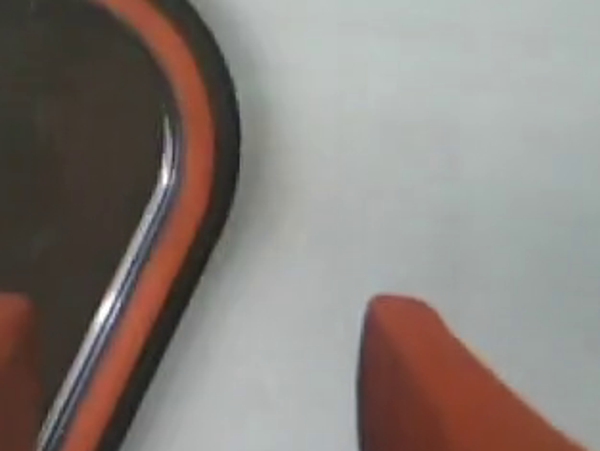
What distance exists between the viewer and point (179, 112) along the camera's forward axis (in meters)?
0.173

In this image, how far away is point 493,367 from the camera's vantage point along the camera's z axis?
20.6cm

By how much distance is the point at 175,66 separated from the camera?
0.557 ft

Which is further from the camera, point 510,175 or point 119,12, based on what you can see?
point 510,175

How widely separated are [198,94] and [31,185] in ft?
0.124

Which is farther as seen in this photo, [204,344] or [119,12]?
[204,344]

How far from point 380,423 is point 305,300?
8.5 cm

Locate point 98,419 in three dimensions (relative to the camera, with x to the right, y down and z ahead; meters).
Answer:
(-0.039, 0.037, 0.185)

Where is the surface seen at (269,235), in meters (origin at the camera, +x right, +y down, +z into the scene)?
(-0.006, 0.002, 0.193)

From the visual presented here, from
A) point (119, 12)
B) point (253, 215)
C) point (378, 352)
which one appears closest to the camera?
point (378, 352)

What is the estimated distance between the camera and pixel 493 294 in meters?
0.203

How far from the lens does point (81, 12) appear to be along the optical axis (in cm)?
17.5

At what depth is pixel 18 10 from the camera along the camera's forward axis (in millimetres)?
173

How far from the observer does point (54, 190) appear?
0.181m

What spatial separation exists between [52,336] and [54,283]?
11 mm

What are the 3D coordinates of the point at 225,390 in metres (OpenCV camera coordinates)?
(-0.015, 0.033, 0.198)

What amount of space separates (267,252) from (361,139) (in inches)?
1.18

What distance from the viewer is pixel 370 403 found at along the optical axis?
11.8 cm

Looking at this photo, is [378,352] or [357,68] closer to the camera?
[378,352]

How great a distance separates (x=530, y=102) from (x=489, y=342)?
50 millimetres

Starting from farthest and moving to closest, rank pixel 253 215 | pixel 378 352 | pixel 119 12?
pixel 253 215, pixel 119 12, pixel 378 352

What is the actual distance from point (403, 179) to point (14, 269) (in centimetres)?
8.0

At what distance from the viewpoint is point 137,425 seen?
0.643 ft
